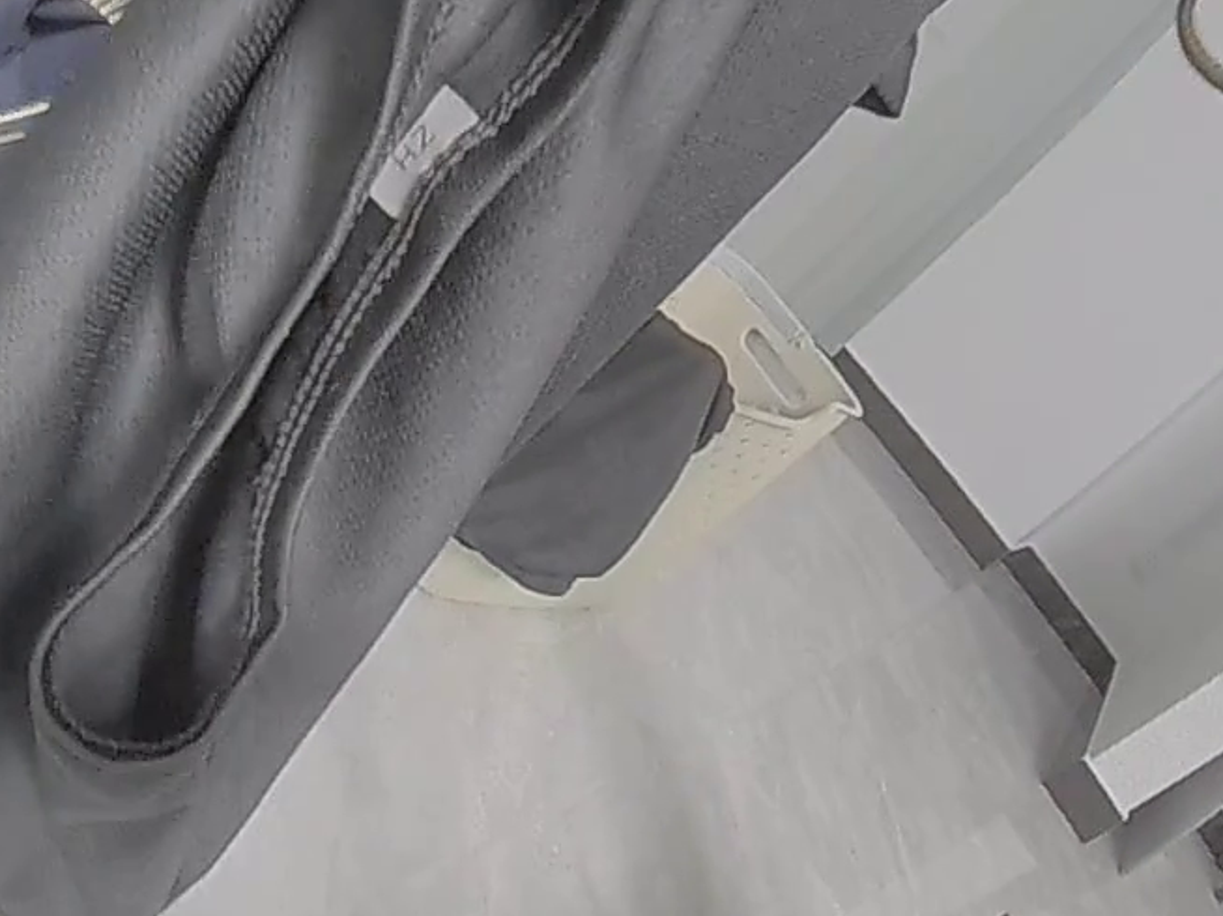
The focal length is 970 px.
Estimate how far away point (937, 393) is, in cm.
227.9
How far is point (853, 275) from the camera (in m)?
2.20
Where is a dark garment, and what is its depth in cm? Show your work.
Position in the image: (584, 486)
Edge pixels: (507, 577), (702, 343)
Size in the image = sqrt((702 - 507)^2 + (577 - 343)^2) = 305 px
Physical size: about 23.0 cm
Distance = focal length * physical size / size in the image = 970 * 23.0 / 305 = 73.1 cm
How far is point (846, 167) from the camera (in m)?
1.75
